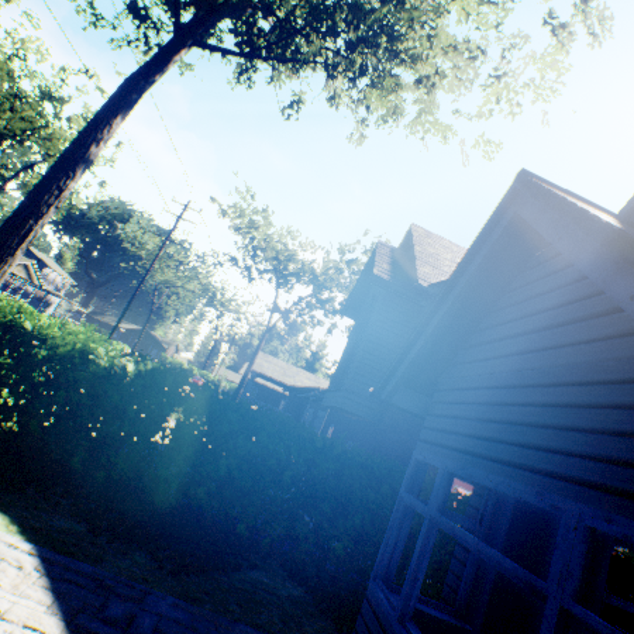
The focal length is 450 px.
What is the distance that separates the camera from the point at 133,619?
4.89 metres

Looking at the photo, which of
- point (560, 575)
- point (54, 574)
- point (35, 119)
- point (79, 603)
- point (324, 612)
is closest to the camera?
point (560, 575)

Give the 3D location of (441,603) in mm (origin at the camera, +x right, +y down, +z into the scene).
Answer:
(1498, 3356, 5460)

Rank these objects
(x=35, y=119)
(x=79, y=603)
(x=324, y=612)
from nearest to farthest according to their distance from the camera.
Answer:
(x=79, y=603), (x=324, y=612), (x=35, y=119)

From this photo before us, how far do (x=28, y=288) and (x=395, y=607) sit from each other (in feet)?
274

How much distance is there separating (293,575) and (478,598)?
3.52 metres

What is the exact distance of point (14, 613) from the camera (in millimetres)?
4287

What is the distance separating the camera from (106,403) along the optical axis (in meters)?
8.25

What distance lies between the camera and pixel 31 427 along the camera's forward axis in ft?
26.2

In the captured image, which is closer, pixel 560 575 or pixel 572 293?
pixel 560 575

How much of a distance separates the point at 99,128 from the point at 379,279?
750 cm

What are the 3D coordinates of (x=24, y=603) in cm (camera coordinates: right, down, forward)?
(-258, 254, 447)

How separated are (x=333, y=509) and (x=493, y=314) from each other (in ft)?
16.9

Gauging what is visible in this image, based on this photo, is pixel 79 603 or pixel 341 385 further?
pixel 341 385

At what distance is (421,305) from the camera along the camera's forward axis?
12869 millimetres

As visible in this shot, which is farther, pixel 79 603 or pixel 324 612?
pixel 324 612

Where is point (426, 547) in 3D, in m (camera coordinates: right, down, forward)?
(1.10, 2.25, 4.54)

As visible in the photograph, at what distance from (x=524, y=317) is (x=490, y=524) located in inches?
111

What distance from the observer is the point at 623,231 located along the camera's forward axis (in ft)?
7.49

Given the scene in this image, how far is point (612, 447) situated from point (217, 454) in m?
6.69

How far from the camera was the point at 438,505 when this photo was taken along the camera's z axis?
180 inches

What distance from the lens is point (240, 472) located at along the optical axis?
27.0ft

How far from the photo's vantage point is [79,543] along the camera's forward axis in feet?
19.8
